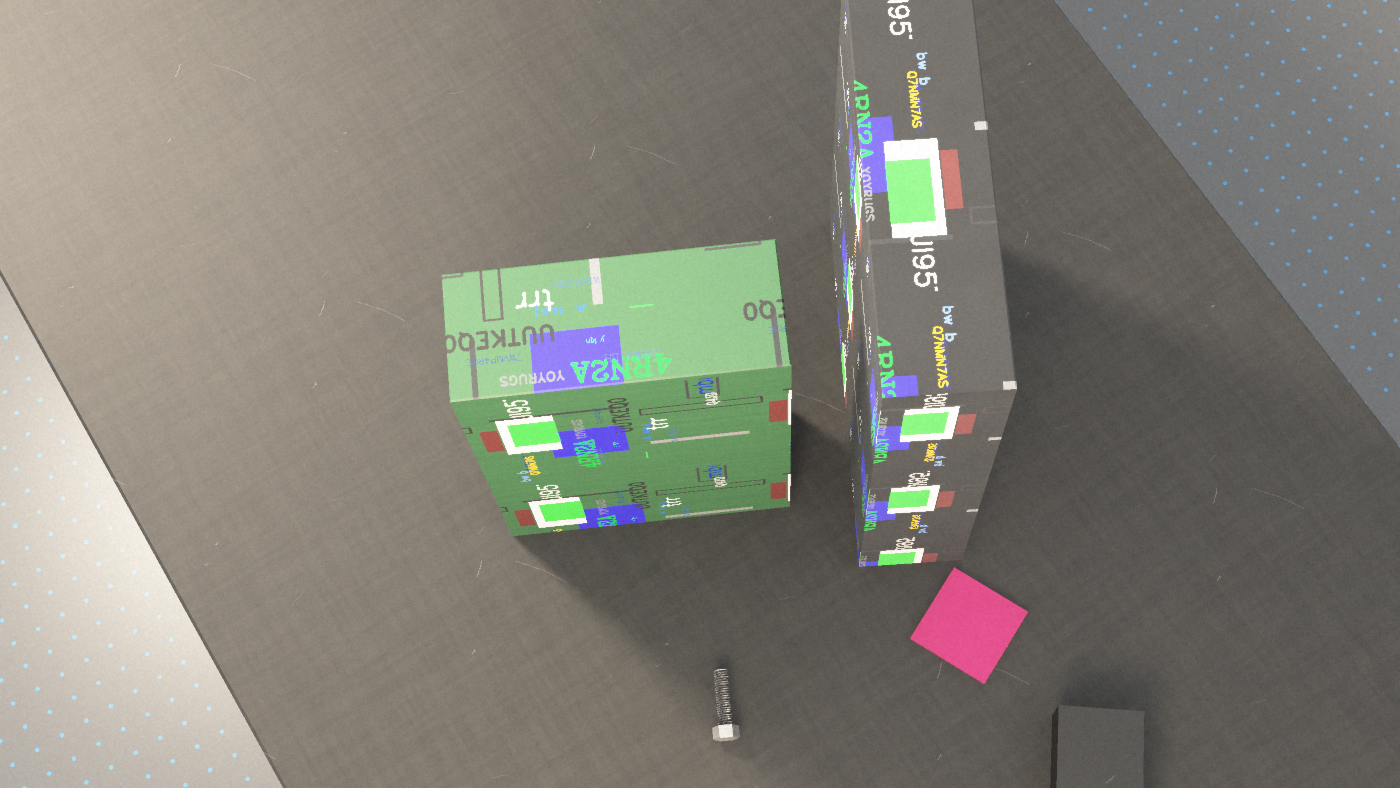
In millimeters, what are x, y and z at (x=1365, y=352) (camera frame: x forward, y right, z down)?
(1896, 592, -37)

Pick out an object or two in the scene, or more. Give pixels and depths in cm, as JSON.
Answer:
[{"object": "bolt", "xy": [724, 709], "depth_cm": 114.3}, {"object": "box", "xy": [625, 385], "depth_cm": 96.6}]

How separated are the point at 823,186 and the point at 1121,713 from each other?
35.1cm

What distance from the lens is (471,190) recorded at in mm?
1257

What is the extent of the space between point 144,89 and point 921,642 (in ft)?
1.872

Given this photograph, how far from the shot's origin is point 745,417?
40.47 inches

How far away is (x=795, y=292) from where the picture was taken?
1.229 metres

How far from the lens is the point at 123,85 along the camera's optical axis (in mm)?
1287

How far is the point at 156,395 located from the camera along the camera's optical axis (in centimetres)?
122.3

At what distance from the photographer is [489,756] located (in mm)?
1149

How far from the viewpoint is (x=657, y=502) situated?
1.152m

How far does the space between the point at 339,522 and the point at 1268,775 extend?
52.4cm

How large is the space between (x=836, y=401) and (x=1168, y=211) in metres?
0.225

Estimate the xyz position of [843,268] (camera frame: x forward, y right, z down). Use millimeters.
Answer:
(1130, 76, -67)

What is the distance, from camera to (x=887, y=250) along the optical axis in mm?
918

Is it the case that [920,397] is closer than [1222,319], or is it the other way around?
[920,397]

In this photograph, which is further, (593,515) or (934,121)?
(593,515)
